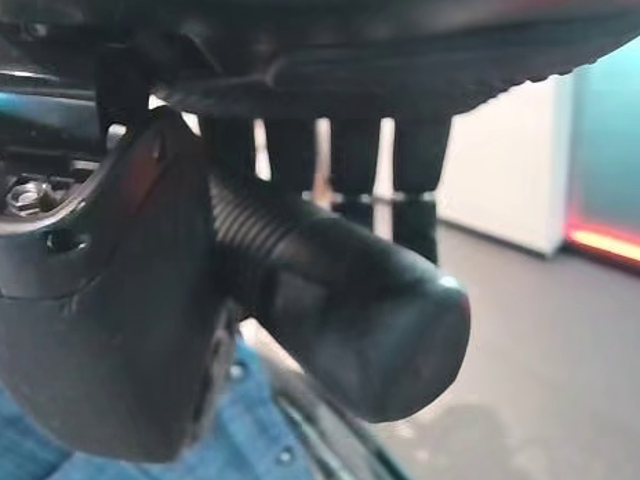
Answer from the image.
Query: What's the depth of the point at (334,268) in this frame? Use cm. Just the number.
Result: 8.0
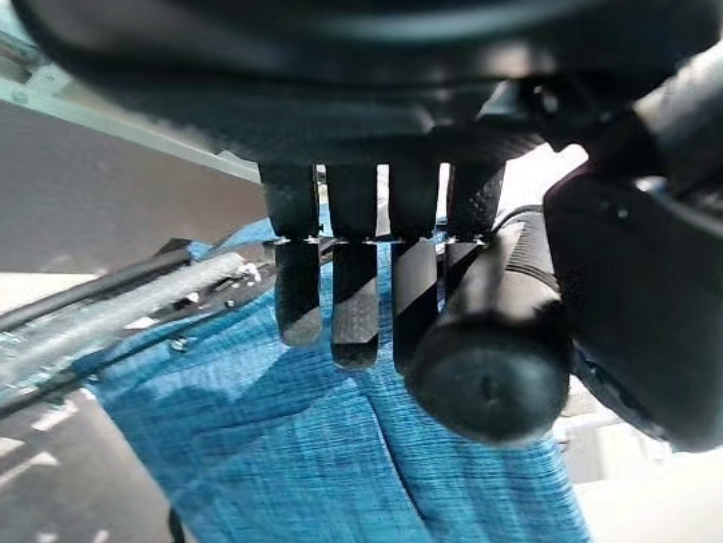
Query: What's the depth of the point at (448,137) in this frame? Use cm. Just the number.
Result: 7.8
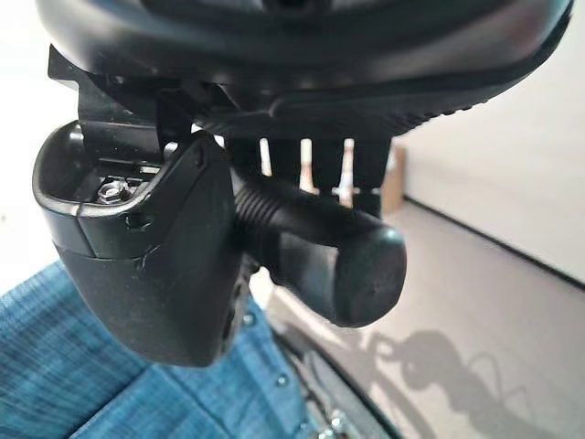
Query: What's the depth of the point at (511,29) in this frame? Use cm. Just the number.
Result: 4.6
